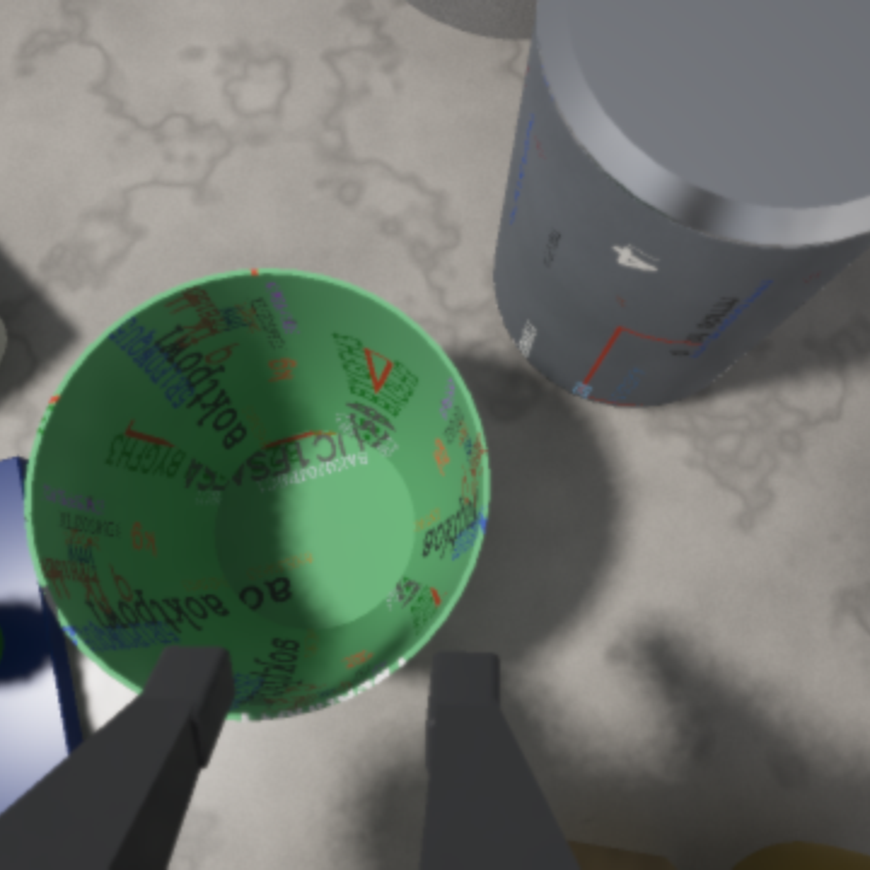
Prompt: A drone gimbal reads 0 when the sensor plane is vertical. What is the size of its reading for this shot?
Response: about 78 deg

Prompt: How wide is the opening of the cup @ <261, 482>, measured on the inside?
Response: about 7.7 centimeters

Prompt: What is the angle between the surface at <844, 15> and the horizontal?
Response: about 0 deg

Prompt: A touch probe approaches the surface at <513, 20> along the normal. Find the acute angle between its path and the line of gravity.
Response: about 80 deg

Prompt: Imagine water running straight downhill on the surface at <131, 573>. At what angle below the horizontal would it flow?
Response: about 80 deg

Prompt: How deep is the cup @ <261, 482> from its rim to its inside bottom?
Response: about 7.2 centimeters

